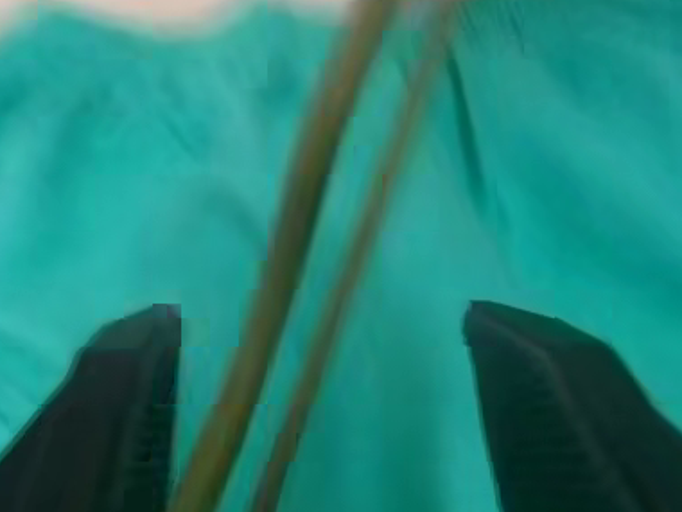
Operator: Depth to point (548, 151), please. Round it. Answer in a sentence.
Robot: I'd estimate 8 inches.
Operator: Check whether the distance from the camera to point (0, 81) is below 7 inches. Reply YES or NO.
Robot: NO
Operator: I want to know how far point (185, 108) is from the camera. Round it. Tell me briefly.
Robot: Around 9 inches.
